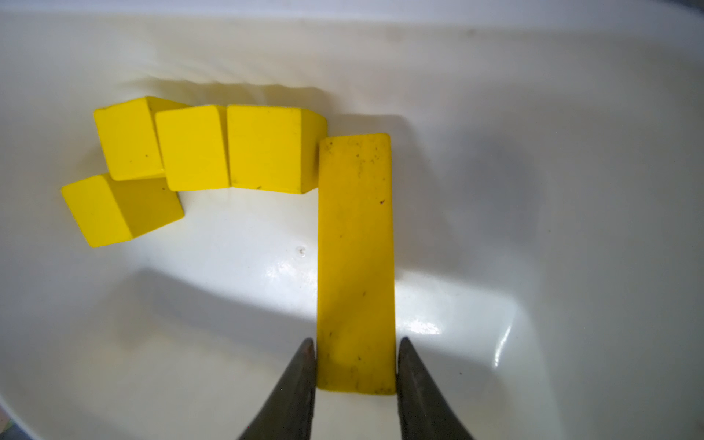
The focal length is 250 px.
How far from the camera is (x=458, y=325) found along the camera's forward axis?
0.123 metres

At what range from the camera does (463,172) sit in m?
0.109

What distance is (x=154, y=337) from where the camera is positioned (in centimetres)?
15.3

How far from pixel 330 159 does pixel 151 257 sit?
0.143 meters

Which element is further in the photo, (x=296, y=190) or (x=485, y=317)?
(x=485, y=317)

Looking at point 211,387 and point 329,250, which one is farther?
point 211,387

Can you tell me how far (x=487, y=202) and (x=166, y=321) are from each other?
202 mm

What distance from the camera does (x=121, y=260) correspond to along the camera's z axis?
0.148 meters

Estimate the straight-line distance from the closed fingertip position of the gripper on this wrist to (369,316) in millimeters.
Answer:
20

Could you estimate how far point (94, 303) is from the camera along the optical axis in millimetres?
138

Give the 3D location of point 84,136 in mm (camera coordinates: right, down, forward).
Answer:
(-131, -35, 120)

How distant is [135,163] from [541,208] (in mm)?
174

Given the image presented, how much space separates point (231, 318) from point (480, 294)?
0.474ft

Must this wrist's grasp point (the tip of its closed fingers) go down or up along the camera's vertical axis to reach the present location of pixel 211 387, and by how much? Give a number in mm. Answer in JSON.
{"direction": "down", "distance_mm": 41}

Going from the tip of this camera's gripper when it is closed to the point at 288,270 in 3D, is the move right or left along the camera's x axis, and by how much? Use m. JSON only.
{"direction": "left", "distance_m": 0.037}

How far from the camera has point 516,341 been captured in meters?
0.119

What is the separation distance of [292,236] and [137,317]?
0.116 m

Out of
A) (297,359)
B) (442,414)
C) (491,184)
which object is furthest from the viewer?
(491,184)

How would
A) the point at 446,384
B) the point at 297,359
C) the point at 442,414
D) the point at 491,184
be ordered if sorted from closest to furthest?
the point at 442,414 < the point at 297,359 < the point at 491,184 < the point at 446,384

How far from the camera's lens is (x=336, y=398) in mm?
148

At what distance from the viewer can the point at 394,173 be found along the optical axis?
114 mm

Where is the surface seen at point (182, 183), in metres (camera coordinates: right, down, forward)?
(-0.071, -0.012, 0.103)

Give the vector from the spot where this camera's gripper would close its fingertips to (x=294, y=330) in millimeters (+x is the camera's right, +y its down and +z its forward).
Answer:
(-35, 14, 51)

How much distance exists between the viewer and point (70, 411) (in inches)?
4.55

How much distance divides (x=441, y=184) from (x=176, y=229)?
151 millimetres

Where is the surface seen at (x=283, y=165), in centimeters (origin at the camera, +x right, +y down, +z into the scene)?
(-2.6, -1.7, 9.2)
